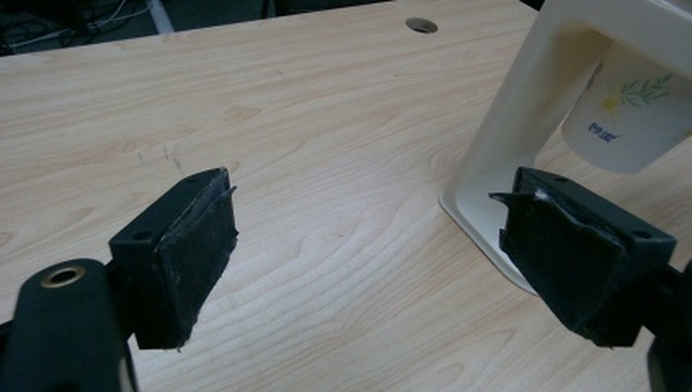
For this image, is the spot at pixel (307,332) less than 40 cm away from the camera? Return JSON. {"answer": true}
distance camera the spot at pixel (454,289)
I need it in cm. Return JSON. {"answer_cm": 26.3}
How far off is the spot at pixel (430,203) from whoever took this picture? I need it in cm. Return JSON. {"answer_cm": 31.3}
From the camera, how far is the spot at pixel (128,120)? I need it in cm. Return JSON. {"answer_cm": 33.4}
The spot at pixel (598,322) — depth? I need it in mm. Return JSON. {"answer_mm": 74}
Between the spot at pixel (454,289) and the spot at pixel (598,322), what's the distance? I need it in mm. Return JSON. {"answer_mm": 196}
